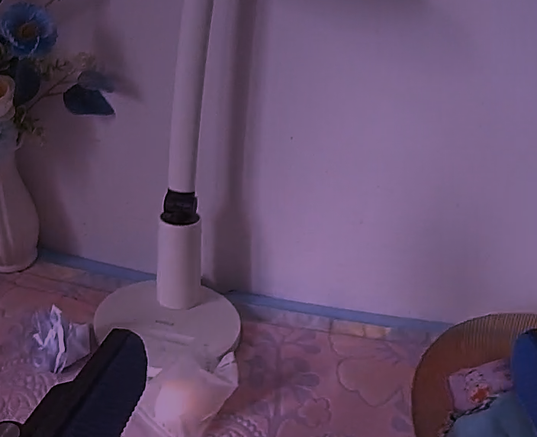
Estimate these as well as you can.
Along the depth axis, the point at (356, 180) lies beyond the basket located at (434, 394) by 0.11 m.
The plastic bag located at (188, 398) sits 0.37 m from the camera.
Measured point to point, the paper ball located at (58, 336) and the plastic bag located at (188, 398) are 0.14 m apart.
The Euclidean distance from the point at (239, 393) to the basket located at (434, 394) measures 0.18 m.
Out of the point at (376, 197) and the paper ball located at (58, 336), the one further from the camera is the point at (376, 197).
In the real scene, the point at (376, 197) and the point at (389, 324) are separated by 0.16 m, point to point.
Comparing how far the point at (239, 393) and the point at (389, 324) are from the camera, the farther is the point at (389, 324).
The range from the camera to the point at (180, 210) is 0.47 m.
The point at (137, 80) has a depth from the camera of 0.49 m.
